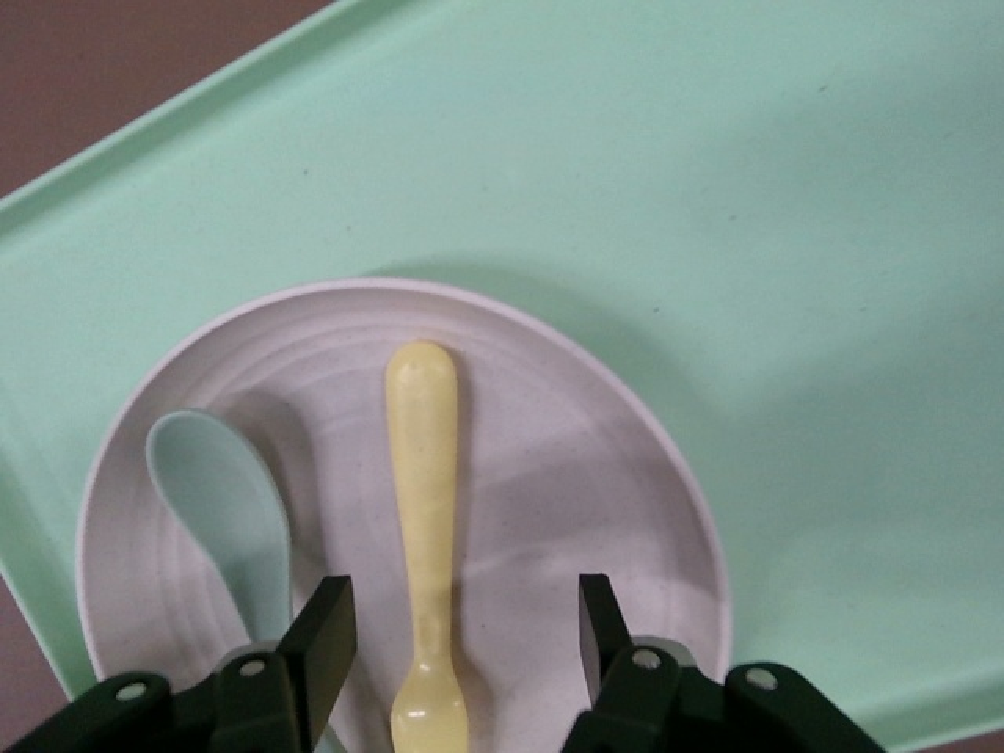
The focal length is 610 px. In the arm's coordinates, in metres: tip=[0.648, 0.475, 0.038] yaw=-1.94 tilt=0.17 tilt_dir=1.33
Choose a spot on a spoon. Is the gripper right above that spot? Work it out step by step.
Spoon: at (210, 474)
Where the gripper would land: (488, 549)
Gap right in the picture ≈ -0.084 m
Gap up in the picture ≈ 0.028 m
Picture right, in the arm's axes = (cos(yaw), sin(yaw)) = (cos(-1.94), sin(-1.94)) = (-0.361, -0.933)
Picture up, in the arm's axes = (-sin(yaw), cos(yaw)) = (0.933, -0.361)
Move = gap right × picture right + gap up × picture up = -0.084 × (-0.361, -0.933) + 0.028 × (0.933, -0.361) = (0.056, 0.068) m
New position = tip + move = (0.648, 0.475) + (0.056, 0.068) = (0.704, 0.543) m
Distance to move = √(0.056² + 0.068²) = 0.088 m
Lined up (within 0.02 m)? 0.088 ≥ 0.02, so no
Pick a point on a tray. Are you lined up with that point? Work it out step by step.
Tray: at (741, 196)
Where the gripper would land: (488, 549)
Gap right in the picture ≈ 0.074 m
Gap up in the picture ≈ 0.109 m
Picture right, in the arm's axes = (cos(yaw), sin(yaw)) = (cos(-1.94), sin(-1.94)) = (-0.361, -0.933)
Picture up, in the arm's axes = (-sin(yaw), cos(yaw)) = (0.933, -0.361)
Move = gap right × picture right + gap up × picture up = 0.074 × (-0.361, -0.933) + 0.109 × (0.933, -0.361) = (0.075, -0.108) m
New position = tip + move = (0.648, 0.475) + (0.075, -0.108) = (0.723, 0.367) m
Distance to move = √(0.075² + (-0.108)²) = 0.131 m
Lined up (within 0.02 m)? 0.131 ≥ 0.02, so no
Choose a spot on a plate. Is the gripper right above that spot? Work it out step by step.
Plate: at (576, 485)
Where the gripper would land: (488, 549)
Gap right in the picture ≈ 0.028 m
Gap up in the picture ≈ 0.023 m
Picture right, in the arm's axes = (cos(yaw), sin(yaw)) = (cos(-1.94), sin(-1.94)) = (-0.361, -0.933)
Picture up, in the arm's axes = (-sin(yaw), cos(yaw)) = (0.933, -0.361)
Move = gap right × picture right + gap up × picture up = 0.028 × (-0.361, -0.933) + 0.023 × (0.933, -0.361) = (0.011, -0.034) m
New position = tip + move = (0.648, 0.475) + (0.011, -0.034) = (0.659, 0.441) m
Distance to move = √(0.011² + (-0.034)²) = 0.036 m
Lined up (within 0.02 m)? 0.036 ≥ 0.02, so no
